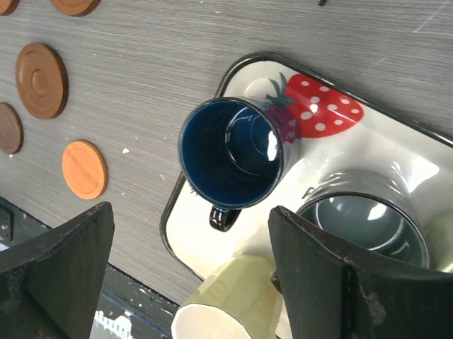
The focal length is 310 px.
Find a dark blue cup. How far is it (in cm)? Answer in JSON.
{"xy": [241, 131], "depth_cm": 30.9}
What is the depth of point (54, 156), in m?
0.487
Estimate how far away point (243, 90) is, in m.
0.304
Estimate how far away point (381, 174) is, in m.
0.265
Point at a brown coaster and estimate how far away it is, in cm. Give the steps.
Location: (40, 72)
Edge pixels: (41, 44), (41, 119)
Size in pixels = 119 - 44 = 75 px
Actual size ≈ 10.8 cm
Depth = focal length · actual size / size in pixels = 310 · 10.8 / 75 = 44.6 cm
